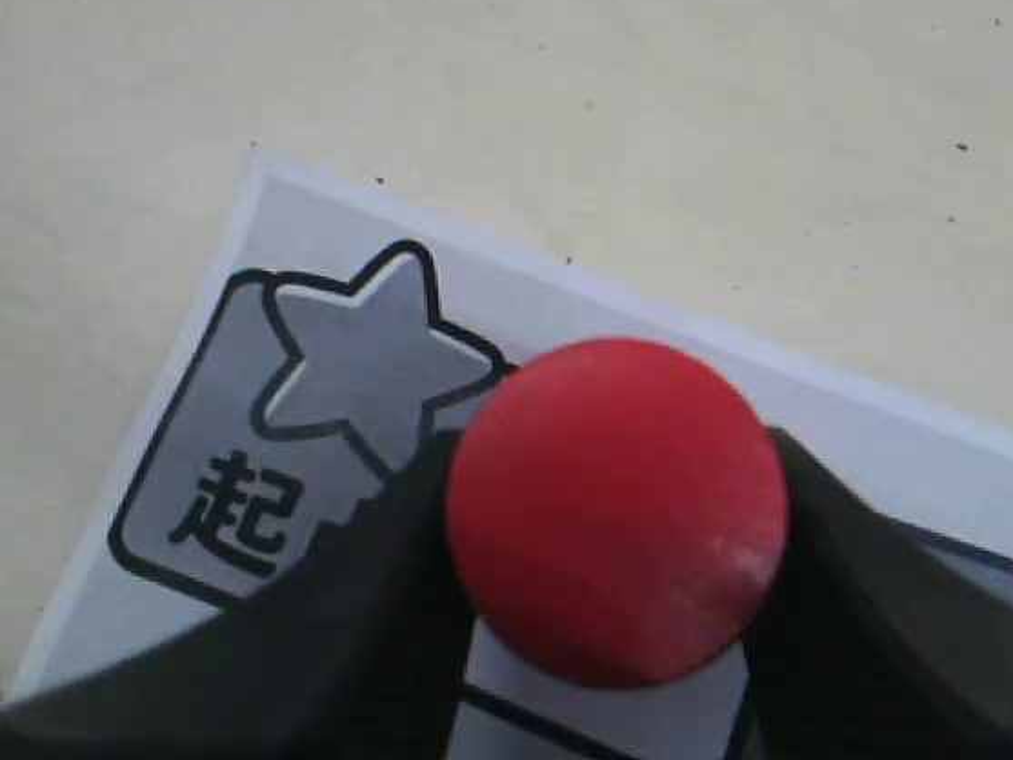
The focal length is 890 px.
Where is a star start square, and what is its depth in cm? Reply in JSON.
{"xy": [344, 417], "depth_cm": 14.3}
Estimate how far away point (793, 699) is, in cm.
9.3
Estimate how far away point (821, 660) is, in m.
0.083
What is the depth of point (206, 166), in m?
0.153
